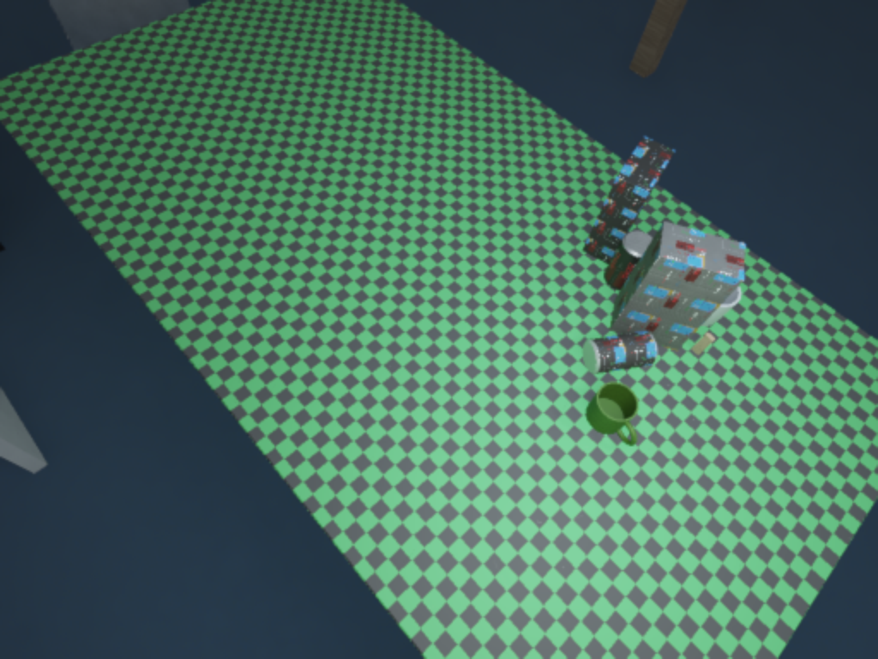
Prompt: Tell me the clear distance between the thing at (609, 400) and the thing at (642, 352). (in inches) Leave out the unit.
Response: 1.4

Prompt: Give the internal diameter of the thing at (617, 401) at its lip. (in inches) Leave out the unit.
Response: 2.6

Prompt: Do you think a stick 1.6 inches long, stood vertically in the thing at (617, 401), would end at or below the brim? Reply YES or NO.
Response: YES

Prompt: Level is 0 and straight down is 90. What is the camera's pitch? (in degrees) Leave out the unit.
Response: 59

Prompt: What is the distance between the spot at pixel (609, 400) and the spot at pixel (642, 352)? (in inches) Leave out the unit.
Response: 4.2

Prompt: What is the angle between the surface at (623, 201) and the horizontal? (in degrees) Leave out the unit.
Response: 90

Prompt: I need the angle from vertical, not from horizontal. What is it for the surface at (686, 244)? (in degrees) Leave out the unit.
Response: 90

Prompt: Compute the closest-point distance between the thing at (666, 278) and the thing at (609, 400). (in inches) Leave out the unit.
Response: 5.8

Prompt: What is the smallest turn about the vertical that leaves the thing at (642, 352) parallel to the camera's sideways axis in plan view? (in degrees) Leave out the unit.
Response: 11

